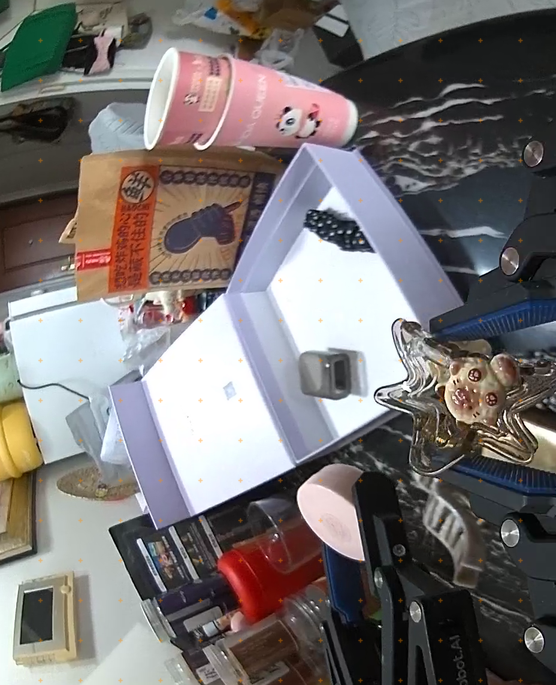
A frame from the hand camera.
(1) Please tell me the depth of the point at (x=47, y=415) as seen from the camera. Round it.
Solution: 38 inches.
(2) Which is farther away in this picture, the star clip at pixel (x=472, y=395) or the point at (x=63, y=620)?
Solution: The point at (x=63, y=620).
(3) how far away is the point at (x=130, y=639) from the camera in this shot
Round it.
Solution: 17 inches.
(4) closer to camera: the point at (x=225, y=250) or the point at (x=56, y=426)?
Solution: The point at (x=225, y=250).
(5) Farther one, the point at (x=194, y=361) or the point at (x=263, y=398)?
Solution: The point at (x=194, y=361).
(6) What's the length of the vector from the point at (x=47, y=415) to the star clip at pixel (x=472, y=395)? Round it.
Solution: 46 inches.
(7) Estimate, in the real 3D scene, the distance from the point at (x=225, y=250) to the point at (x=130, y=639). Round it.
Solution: 23 inches.
